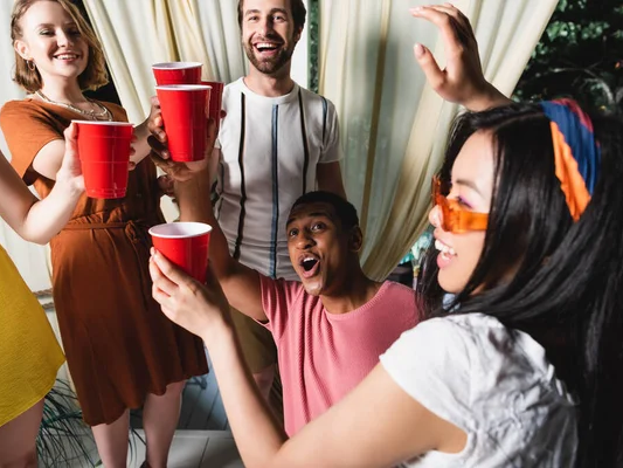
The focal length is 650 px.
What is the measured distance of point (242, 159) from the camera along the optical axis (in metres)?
2.02

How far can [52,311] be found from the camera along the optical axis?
2614 mm

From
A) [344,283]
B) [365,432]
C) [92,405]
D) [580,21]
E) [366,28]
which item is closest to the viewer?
[365,432]

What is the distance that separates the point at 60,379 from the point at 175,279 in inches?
65.0

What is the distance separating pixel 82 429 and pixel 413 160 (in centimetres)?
164

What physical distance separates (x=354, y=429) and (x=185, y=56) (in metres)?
1.73

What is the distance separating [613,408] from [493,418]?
0.82 feet

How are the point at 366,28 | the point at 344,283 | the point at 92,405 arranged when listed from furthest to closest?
1. the point at 366,28
2. the point at 92,405
3. the point at 344,283

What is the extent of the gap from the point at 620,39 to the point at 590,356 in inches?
112

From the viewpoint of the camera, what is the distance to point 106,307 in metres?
1.83

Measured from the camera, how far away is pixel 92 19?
2.23 m

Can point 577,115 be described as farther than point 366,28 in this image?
No

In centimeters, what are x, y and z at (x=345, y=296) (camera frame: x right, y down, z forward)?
(8, 15, 153)

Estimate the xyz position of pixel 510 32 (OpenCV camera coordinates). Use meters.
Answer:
(0.66, -0.67, 2.17)

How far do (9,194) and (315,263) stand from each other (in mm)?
727

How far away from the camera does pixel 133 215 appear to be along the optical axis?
6.09 feet

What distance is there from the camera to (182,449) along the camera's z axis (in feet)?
8.05

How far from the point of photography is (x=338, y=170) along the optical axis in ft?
7.06

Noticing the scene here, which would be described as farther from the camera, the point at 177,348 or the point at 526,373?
the point at 177,348

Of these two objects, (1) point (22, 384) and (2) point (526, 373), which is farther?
(1) point (22, 384)

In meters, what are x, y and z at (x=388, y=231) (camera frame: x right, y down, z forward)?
(0.28, -0.01, 2.37)

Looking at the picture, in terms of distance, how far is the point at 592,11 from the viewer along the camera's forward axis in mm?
3204

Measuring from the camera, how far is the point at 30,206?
1529 mm
